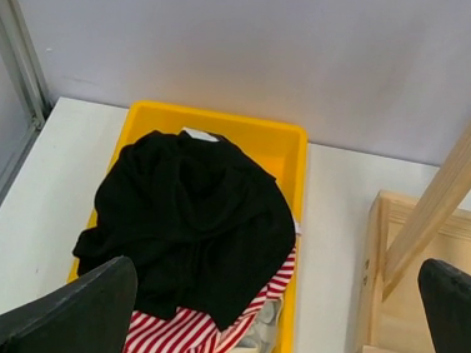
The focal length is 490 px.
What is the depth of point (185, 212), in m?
0.442
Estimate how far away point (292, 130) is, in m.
0.687
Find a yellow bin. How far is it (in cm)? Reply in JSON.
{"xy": [276, 145], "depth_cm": 70.9}
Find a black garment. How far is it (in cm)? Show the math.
Pixel: (201, 220)
Edges: (106, 178), (269, 278)
Apparent span = √((269 - 106)² + (278 - 178)²) = 191 px
Physical span ≈ 19.3 cm
Distance = focal length × physical span / apparent span = 490 × 19.3 / 191 = 49.5 cm
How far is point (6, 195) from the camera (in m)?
0.630
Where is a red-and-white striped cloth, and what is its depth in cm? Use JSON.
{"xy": [184, 343], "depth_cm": 46.6}
